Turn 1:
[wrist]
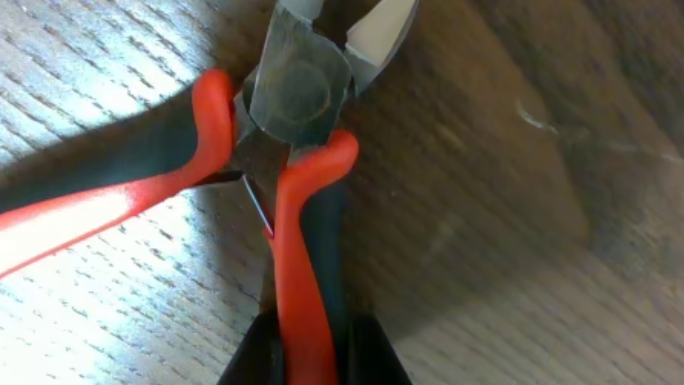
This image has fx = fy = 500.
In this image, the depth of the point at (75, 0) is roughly 6.8 cm.
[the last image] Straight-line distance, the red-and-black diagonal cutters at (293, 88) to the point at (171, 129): 2.0 cm.
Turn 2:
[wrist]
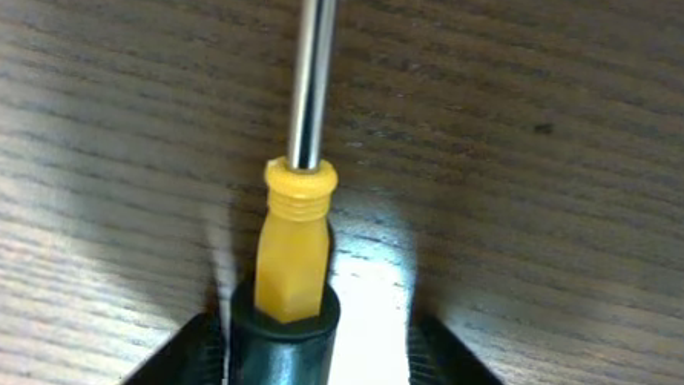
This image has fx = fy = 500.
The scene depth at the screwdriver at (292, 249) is 7.3 cm.
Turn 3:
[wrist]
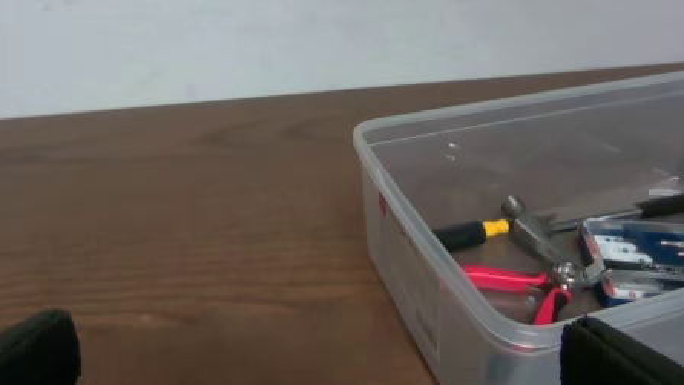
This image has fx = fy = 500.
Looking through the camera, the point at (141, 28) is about 53.0 cm away.
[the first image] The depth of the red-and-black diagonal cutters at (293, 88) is 7.1 cm.
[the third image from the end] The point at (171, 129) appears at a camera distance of 7.5 cm.
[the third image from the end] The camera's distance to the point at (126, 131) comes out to 7.7 cm.
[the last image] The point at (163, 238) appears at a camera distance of 38.3 cm.
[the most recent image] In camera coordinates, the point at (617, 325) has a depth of 19.4 cm.
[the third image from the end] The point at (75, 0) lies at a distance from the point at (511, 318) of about 9.2 cm.
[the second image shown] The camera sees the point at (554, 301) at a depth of 9.4 cm.
